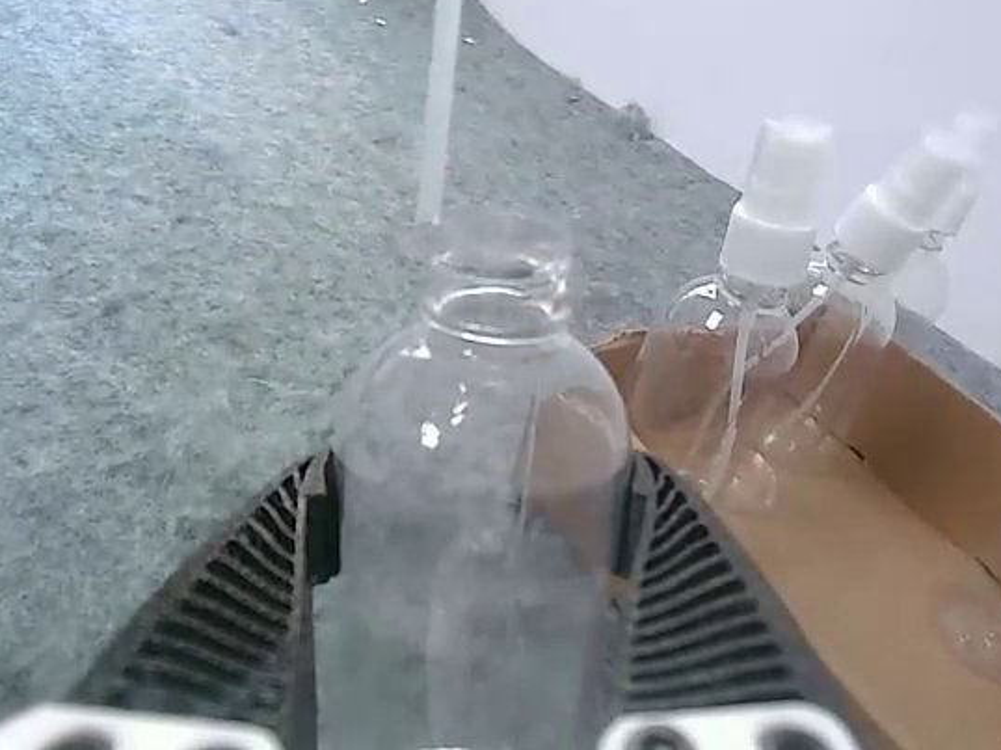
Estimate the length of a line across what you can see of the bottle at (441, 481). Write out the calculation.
Physical size ≈ 4.2 cm
Edge pixels: (343, 475), (623, 493)
Apparent size = √((623 - 343)² + (493 - 475)²) = 281 px
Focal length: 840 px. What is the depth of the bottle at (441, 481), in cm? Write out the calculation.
Distance = focal length × physical size / apparent size = 840 × 4.2 / 281 = 12.6 cm
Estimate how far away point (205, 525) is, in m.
0.247
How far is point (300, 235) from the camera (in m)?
0.379
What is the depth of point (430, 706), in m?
0.135
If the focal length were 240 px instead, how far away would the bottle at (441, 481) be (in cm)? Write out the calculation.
Distance = focal length × physical size / apparent size = 240 × 4.2 / 281 = 3.6 cm
